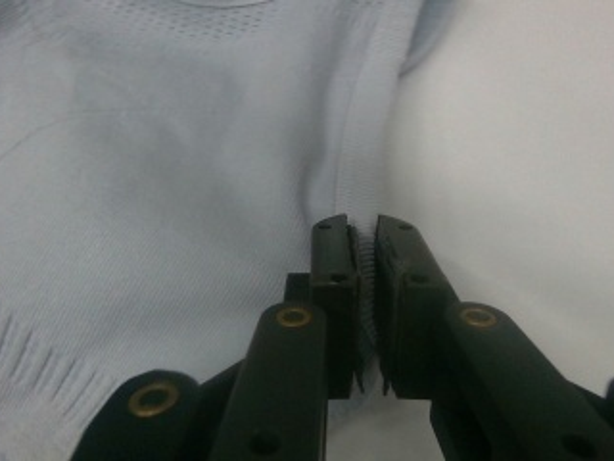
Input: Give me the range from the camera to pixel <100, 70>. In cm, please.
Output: 17.6
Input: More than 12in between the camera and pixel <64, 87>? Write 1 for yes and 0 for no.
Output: 0
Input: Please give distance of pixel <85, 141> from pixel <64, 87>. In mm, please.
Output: 31
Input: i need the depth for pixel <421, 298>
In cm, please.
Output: 7.6
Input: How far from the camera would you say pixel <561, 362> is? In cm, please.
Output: 13.0
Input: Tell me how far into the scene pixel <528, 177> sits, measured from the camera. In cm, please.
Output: 15.5
